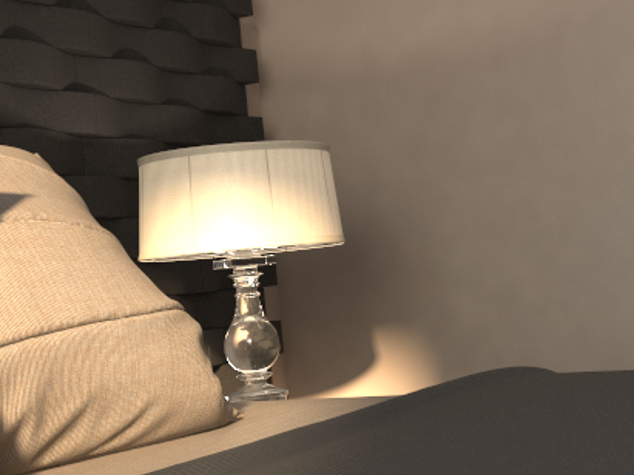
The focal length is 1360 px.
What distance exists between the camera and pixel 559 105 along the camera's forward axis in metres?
3.75

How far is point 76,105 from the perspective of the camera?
3.27m

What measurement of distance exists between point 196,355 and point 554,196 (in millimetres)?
2292

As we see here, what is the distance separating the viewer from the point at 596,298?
371 centimetres

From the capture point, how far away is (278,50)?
418 cm

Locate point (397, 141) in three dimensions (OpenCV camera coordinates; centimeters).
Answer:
(24, -28, 399)

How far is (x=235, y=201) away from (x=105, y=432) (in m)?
1.41

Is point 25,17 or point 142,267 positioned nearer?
point 25,17

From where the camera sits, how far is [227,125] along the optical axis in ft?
12.8

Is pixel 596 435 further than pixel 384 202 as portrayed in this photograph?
No

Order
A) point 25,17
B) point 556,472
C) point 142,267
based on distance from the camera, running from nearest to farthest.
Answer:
point 556,472 < point 25,17 < point 142,267

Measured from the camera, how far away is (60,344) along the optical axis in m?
1.46

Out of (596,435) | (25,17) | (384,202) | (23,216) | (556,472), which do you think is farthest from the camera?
(384,202)

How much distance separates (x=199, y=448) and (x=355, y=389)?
8.39 ft

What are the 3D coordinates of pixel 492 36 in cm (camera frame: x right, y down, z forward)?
(50, -58, 385)

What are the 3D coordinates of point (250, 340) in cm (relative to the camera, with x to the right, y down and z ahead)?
(-14, 23, 306)

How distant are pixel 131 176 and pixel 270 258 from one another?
54 centimetres

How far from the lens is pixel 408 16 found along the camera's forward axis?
13.0ft

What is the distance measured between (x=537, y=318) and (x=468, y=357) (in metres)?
0.24

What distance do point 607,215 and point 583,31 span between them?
1.69 feet

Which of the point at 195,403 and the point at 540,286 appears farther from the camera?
the point at 540,286

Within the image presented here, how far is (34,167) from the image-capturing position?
1708 millimetres

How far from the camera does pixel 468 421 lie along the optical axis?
52.9 inches
